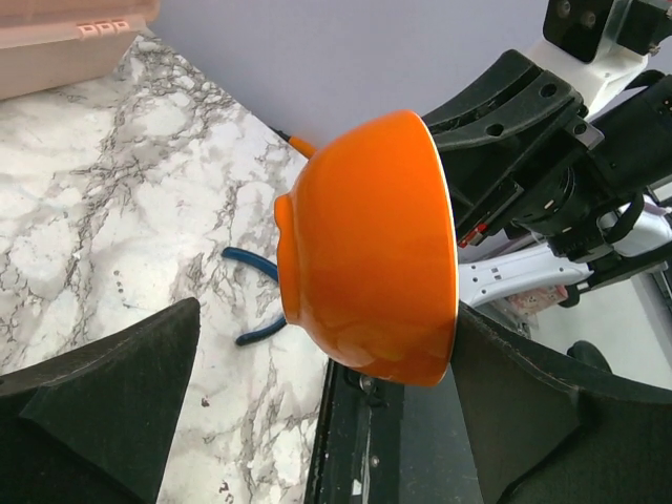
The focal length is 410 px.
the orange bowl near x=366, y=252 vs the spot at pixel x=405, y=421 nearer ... orange bowl near x=366, y=252
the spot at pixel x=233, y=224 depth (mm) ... 538
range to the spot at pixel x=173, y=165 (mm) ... 515
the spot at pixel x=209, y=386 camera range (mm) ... 417
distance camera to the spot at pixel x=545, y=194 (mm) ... 252
